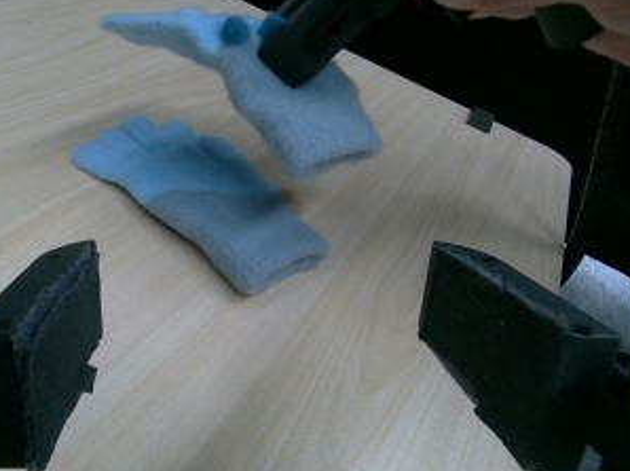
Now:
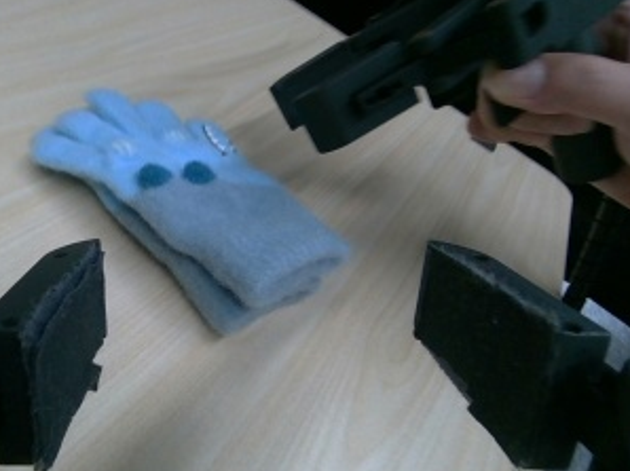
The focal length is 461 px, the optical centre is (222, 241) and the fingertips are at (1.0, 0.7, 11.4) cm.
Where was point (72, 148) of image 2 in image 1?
[102, 161]
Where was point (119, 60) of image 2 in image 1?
[134, 88]
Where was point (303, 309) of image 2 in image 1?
[316, 273]
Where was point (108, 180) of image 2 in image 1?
[136, 181]
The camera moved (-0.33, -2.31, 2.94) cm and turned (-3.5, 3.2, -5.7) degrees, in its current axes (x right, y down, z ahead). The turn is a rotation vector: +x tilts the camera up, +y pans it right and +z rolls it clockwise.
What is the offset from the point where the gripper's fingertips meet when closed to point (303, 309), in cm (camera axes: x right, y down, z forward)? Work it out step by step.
Same point in image 1: (316, 273)
Lens distortion: small
With the camera's turn undone = (316, 273) rotated by (3.5, -3.2, 5.7) degrees = (287, 252)
Shift in y = 252 - 309 = -57 px
Pixels from centre = 252 - 241 = 11 px
Depth = (focal length · move down - pixels from centre · move ahead) / shift = (461 · (-2.31) - 11 · 2.94) / (-57) = (-1064.91 - 32.34) / (-57) = -1097.25 / (-57) = 19.2 cm
Right of the camera = (x - centre x) · depth / focal length = (303 - 222) · 19.2 / 461 = 3.4 cm
Down from the camera = (y - centre y) · depth / focal length = (309 - 241) · 19.2 / 461 = 2.8 cm
Offset = (right, down, depth) - fingertips = (3.4, 2.8, 19.2) - (1.0, 0.7, 11.4) = (2.4, 2.1, 7.8) cm
Between the fingers? no
